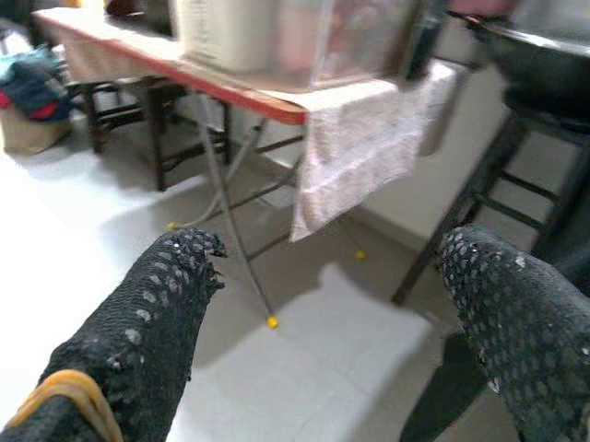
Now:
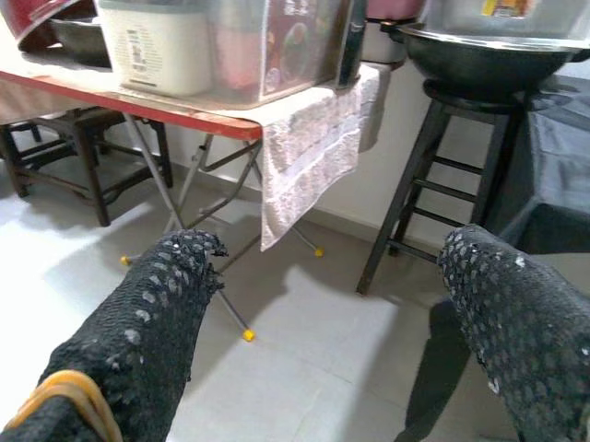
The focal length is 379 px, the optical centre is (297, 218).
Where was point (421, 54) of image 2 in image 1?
[507, 58]
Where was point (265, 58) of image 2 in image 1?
[326, 41]
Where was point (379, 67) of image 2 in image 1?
[455, 67]
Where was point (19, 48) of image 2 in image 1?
[106, 11]
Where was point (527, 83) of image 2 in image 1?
out of view
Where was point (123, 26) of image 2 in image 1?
out of view
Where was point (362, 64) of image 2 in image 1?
[436, 62]
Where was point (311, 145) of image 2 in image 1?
[362, 140]
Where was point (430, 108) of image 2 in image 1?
[508, 119]
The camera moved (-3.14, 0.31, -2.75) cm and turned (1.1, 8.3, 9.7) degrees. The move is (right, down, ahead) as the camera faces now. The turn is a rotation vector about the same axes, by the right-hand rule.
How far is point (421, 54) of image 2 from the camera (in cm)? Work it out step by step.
In image 1: (507, 58)
Lens distortion: small
With the camera's turn undone = (507, 58) rotated by (-1.1, -8.3, -9.7) degrees = (412, 49)
Disparity in x = 412 - 421 = -9 px, too small to triangulate
Depth ≈ 84.5 cm
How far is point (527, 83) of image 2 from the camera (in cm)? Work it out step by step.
In image 1: out of view, so can't triangulate
Depth ≈ 79.4 cm
